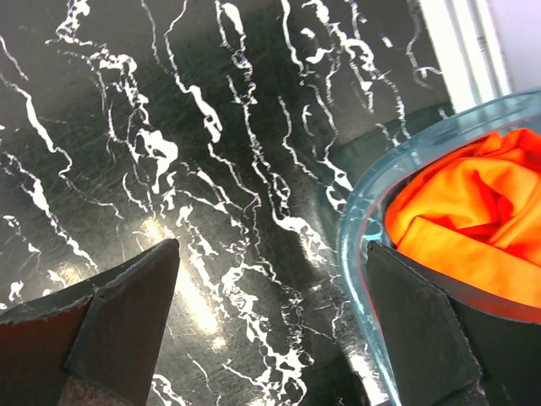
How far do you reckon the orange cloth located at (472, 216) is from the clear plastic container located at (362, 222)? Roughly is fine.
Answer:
Around 115 millimetres
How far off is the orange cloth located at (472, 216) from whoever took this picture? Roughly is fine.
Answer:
Around 277 millimetres
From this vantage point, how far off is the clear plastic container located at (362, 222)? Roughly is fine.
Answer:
Around 233 millimetres
